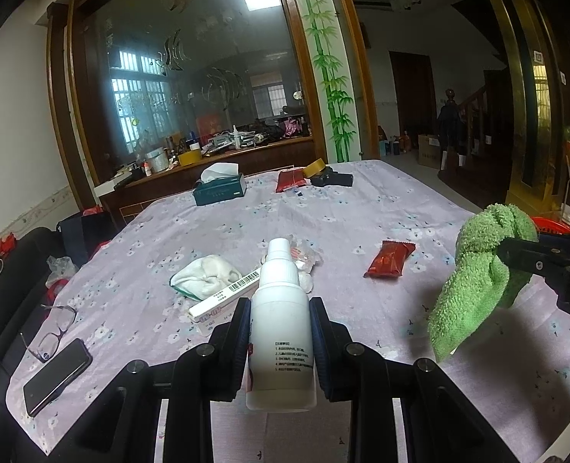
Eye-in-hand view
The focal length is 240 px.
The green cloth at 481,280 lies at roughly 0.102 metres from the camera.
From where the picture was taken, the barcoded box at 224,299 is about 0.229 metres away.
The segment joining the barcoded box at 224,299 and the surface at 279,365 has a length of 0.161 metres.
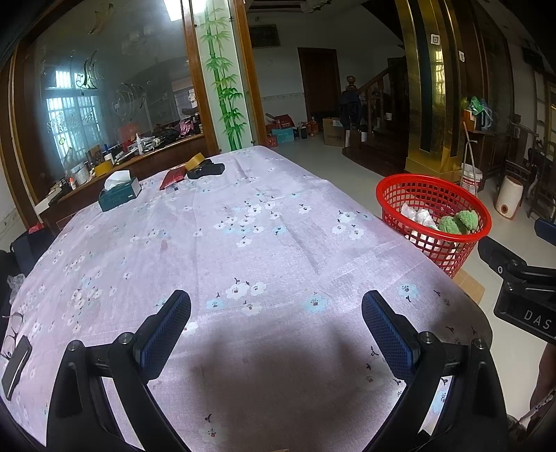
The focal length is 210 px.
The surface at 323,175 lies at roughly 2.416 metres from the camera.
From where the picture was taken, the floral tablecloth at 243,243 is about 0.294 metres away.
The segment joining the tissue box at 120,194 and the floral tablecloth at 243,243 has a length of 0.529 metres.
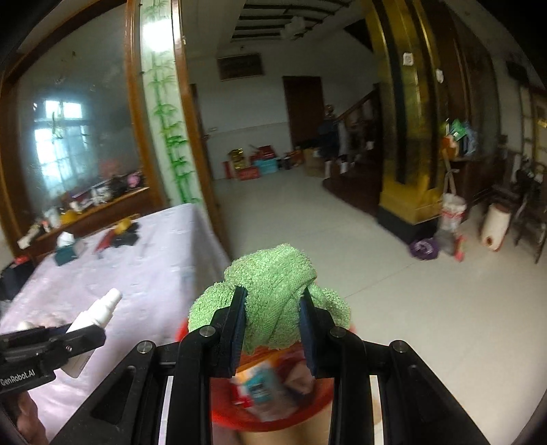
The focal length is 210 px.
The bunched green cloth at 274,291 lies at roughly 0.110 metres from the camera.
From where the picture was taken, the surface at 412,227 is about 1.448 metres away.
The segment joining the surface at 260,276 and the bunched green cloth at 274,291 has a length of 0.016 metres.
